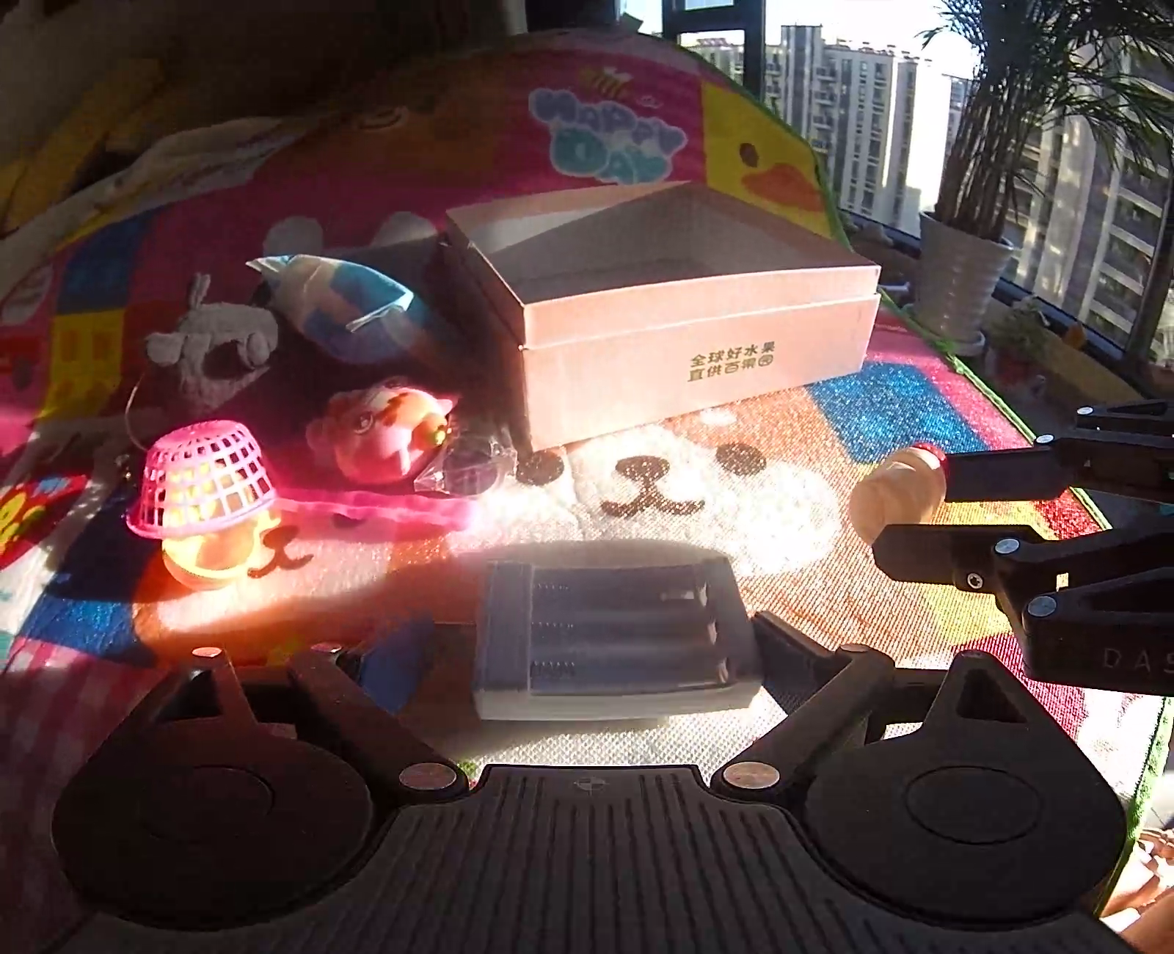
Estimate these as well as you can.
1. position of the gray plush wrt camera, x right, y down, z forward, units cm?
-17.6, -6.3, 20.6
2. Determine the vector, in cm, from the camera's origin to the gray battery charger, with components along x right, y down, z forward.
0.6, 3.7, 13.2
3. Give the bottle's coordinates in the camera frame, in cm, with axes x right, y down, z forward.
9.6, 0.1, 15.0
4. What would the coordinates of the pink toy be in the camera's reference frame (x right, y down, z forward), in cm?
-7.6, -1.9, 19.3
